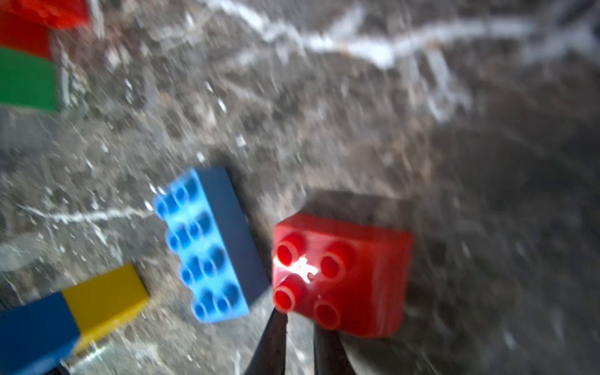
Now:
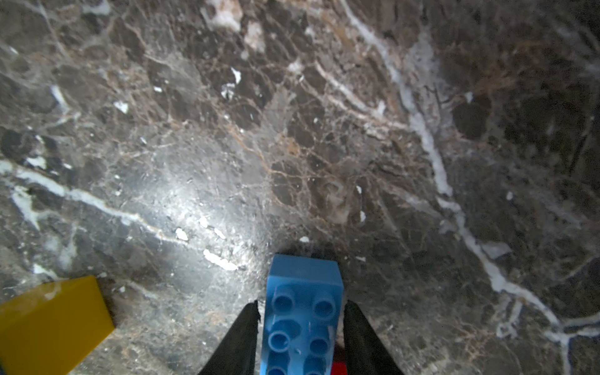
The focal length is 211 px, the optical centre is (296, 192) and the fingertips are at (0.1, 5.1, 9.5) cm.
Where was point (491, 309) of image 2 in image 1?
[401, 93]
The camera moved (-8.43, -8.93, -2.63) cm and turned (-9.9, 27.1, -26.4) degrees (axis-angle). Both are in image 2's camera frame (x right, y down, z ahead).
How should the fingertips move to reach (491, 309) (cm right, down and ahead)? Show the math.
In image 1: (401, 93)
Lens distortion: small
Without the rotation = (401, 93) rotated by (9.9, -27.1, 26.4) degrees = (337, 98)
Shift in y = 98 - 309 = -211 px
Pixels from centre = 98 - 192 = -94 px
Depth = (focal length · move down - pixels from centre · move ahead) / shift = (211 · (-8.93) - (-94) · (-2.63)) / (-211) = (-1884.23 - 247.22) / (-211) = -2131.45 / (-211) = 10.1 cm
Right of the camera ≈ 9.4 cm
Down from the camera ≈ 5.3 cm
From the fingertips = (right, down, depth) - fingertips = (9.4, 5.3, 10.1) - (0.1, 5.1, 9.5) = (9.3, 0.2, 0.6) cm
Between the fingers? no
